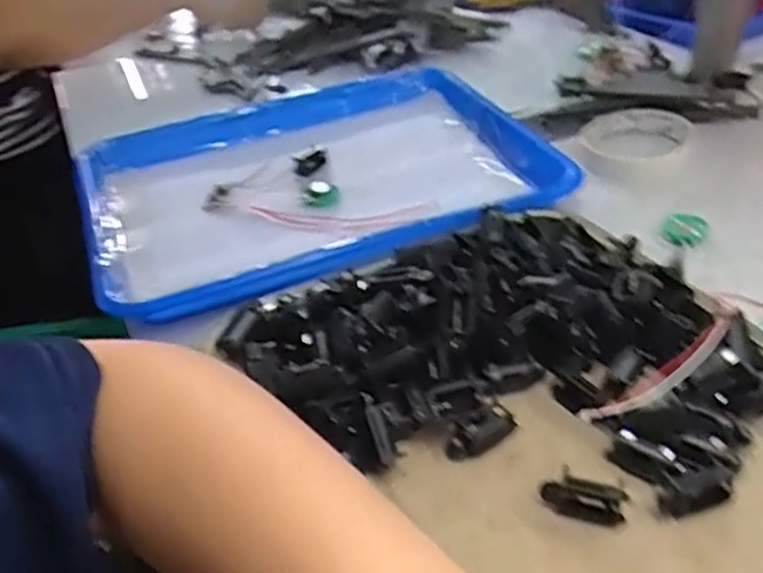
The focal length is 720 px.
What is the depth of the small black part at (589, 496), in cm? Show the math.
Endpoints: (539, 485), (625, 520)
True span ≈ 3.9 cm
Apparent span = √((625 − 539)² + (520 − 485)²) = 93 px
Distance = focal length × true span / apparent span = 720 × 3.9 / 93 = 30.2 cm
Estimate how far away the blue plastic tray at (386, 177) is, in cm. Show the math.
Endpoints: (92, 290), (581, 170)
True span ≈ 37.6 cm
Apparent span = √((581 − 92)² + (290 − 170)²) = 504 px
Distance = focal length × true span / apparent span = 720 × 37.6 / 504 = 53.7 cm
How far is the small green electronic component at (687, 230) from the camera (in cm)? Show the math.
Endpoints: (660, 229), (709, 229)
True span ≈ 3.2 cm
Apparent span = 709 − 660 = 49 px
Distance = focal length × true span / apparent span = 720 × 3.2 / 49 = 47.0 cm
